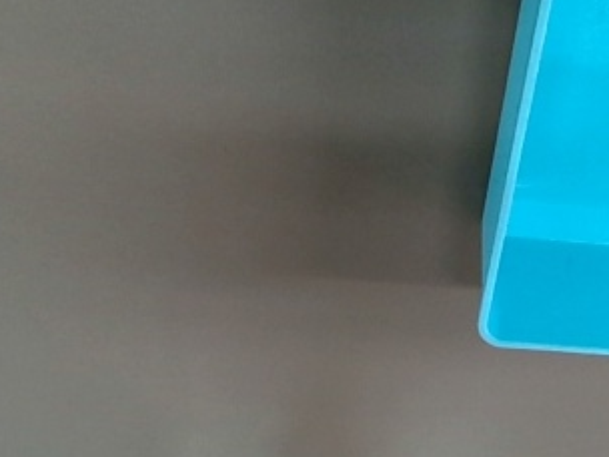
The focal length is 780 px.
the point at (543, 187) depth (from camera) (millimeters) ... 453
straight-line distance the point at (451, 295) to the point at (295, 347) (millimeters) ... 114
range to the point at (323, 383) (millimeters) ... 545
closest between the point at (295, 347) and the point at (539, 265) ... point at (539, 265)
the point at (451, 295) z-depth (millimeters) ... 497
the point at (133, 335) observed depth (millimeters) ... 541
